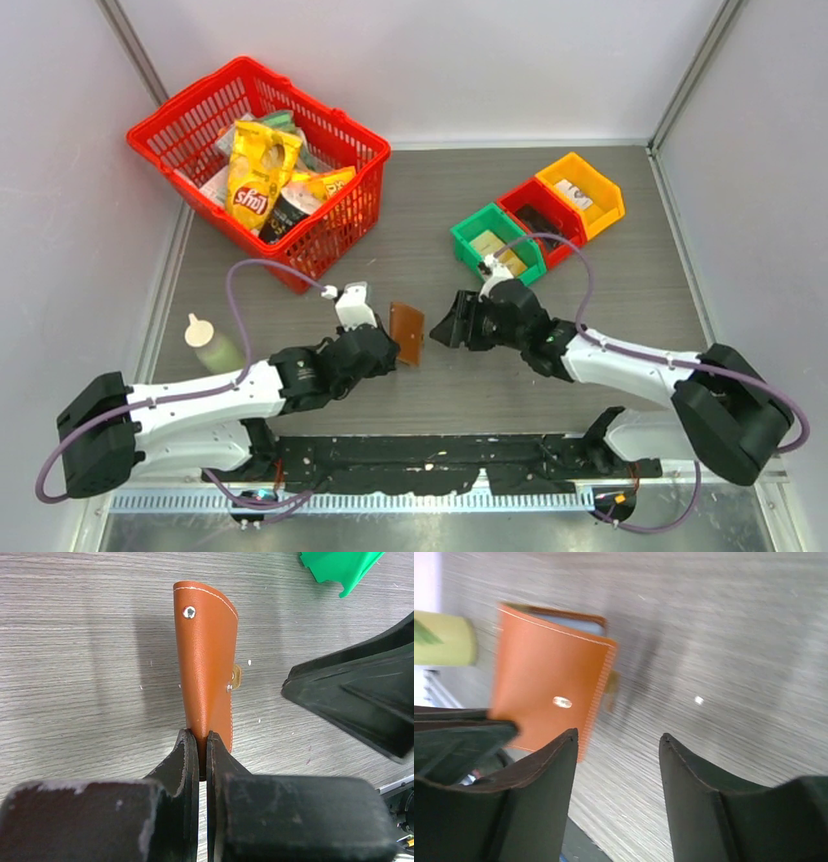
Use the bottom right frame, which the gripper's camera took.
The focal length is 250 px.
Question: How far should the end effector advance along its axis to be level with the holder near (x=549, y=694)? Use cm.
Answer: Around 3.4 cm to go.

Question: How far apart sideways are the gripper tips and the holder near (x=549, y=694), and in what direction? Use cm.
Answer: My estimate is 4.7 cm left.

